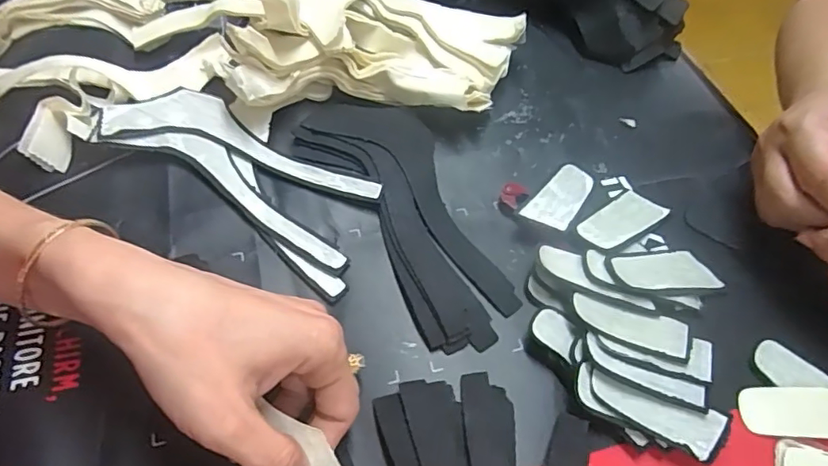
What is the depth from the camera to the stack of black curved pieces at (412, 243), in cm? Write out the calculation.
Opposite edges: (334, 102), (496, 340)
Physical size across the view ≈ 18.3 cm
Size in pixels = √((496 - 334)² + (340 - 102)²) = 288 px
Focal length ≈ 540 px
Distance = focal length × physical size / size in pixels = 540 × 18.3 / 288 = 34.3 cm
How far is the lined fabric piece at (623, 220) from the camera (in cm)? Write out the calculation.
Opposite edges: (576, 230), (669, 212)
Physical size across the view ≈ 6.1 cm
Size in pixels = √((669 - 576)² + (230 - 212)²) = 95 px
Distance = focal length × physical size / size in pixels = 540 × 6.1 / 95 = 34.7 cm
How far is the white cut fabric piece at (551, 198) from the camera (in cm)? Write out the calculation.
Opposite edges: (578, 167), (538, 224)
Physical size across the view ≈ 4.5 cm
Size in pixels = √((578 - 538)² + (224 - 167)²) = 70 px
Distance = focal length × physical size / size in pixels = 540 × 4.5 / 70 = 34.7 cm
